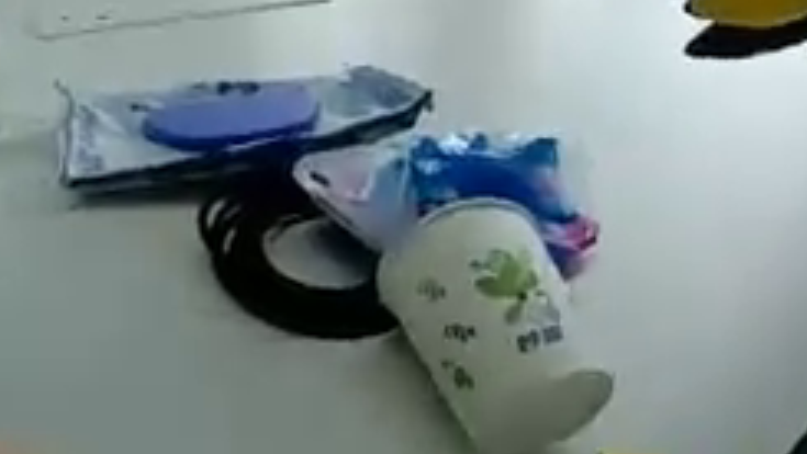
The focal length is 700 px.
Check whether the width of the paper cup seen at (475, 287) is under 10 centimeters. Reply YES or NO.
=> YES
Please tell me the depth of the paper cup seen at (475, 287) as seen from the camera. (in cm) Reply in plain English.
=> Close to 23.2 centimeters.
